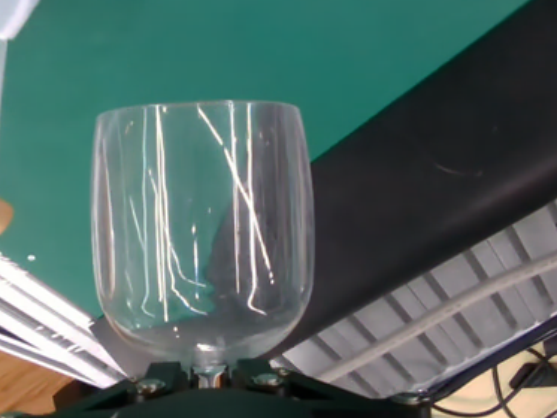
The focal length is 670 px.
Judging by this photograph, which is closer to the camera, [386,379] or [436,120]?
[436,120]

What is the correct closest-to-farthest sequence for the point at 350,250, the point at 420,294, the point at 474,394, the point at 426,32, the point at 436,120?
the point at 426,32 < the point at 436,120 < the point at 350,250 < the point at 420,294 < the point at 474,394

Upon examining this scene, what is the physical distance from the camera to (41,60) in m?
0.396

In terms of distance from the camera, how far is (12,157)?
0.436 metres

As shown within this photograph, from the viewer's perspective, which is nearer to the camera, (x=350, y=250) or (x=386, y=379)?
(x=350, y=250)

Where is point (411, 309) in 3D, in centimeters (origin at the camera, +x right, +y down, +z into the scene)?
(11.4, 8.7, 59.9)

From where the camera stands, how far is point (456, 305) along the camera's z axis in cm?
59.6

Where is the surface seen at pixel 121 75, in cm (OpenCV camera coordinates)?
(-9.8, -8.4, 41.6)

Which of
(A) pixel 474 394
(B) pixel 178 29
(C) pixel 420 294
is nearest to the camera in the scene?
(B) pixel 178 29

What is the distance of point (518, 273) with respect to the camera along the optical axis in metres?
0.585

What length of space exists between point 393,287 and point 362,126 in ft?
0.446

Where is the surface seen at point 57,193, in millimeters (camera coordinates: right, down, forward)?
(-156, -11, 464)

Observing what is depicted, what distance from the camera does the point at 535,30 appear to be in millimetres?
459

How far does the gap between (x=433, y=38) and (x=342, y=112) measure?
0.250ft

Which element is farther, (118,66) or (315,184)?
(315,184)

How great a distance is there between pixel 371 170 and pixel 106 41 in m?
0.212

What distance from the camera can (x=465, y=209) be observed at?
513 mm

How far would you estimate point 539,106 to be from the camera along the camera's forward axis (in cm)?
48.0

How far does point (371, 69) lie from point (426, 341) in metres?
0.318

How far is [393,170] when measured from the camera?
500 millimetres

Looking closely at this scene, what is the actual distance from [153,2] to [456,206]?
10.49 inches

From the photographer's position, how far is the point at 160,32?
40.2cm

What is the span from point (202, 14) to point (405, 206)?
21.2 centimetres
